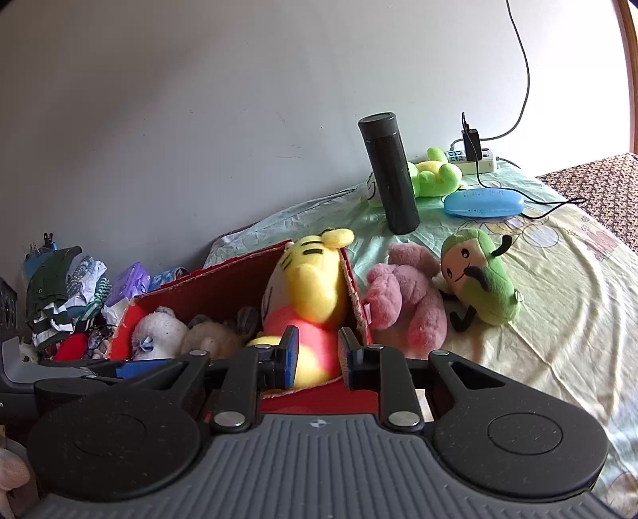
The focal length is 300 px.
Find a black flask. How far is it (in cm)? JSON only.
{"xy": [379, 128], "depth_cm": 39.9}
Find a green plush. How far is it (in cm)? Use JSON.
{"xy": [473, 269], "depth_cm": 27.1}
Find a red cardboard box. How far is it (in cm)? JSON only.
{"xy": [218, 290], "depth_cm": 34.9}
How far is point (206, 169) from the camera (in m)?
0.656
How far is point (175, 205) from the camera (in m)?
0.694
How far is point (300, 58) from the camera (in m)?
0.539
